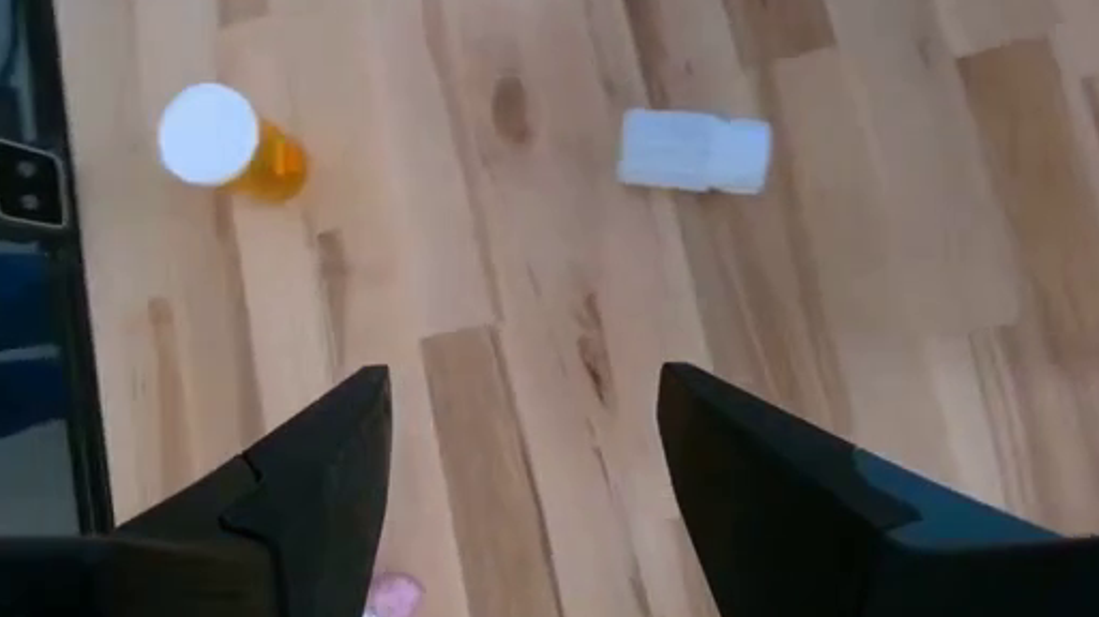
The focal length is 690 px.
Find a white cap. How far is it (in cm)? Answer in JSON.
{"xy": [211, 125], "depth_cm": 30.2}
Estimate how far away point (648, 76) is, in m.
0.333
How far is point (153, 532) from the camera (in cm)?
5.8
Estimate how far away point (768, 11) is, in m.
0.325
